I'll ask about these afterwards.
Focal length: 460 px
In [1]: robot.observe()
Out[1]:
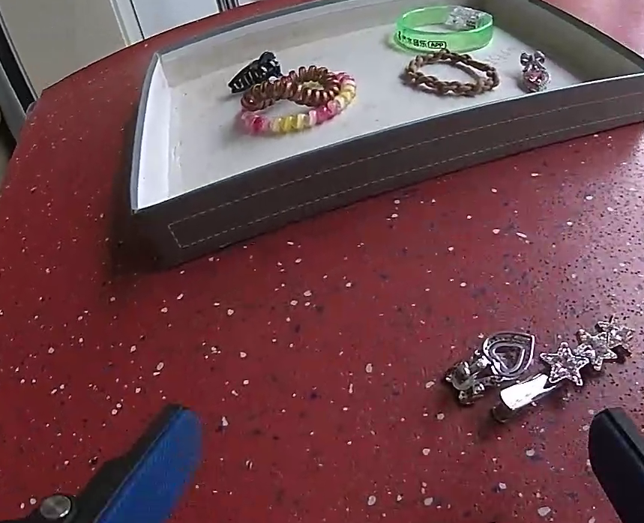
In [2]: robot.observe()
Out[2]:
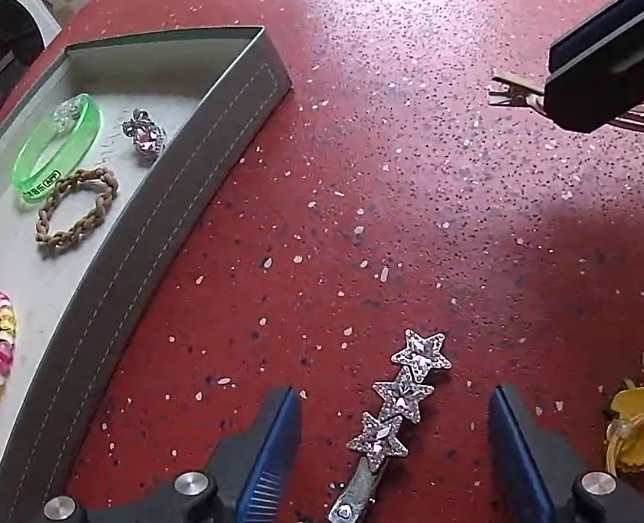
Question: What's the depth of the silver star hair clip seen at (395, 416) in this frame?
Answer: 4.8 in.

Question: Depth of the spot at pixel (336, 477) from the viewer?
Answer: 5.0 in.

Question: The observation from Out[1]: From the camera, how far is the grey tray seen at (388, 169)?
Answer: 8.1 in.

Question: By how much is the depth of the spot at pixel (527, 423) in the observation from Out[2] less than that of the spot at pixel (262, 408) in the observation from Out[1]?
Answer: 2.7 in.

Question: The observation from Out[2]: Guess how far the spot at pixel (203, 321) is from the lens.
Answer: 6.6 in.

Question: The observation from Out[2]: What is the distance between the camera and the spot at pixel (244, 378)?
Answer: 6.0 in.

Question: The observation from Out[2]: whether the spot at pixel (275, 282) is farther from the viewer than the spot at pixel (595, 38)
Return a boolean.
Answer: True

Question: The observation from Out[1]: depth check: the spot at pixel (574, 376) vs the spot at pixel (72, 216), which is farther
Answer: The spot at pixel (72, 216).

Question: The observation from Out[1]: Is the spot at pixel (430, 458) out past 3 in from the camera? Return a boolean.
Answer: True

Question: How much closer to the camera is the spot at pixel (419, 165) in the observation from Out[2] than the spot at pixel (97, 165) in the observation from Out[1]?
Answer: 5.2 in.

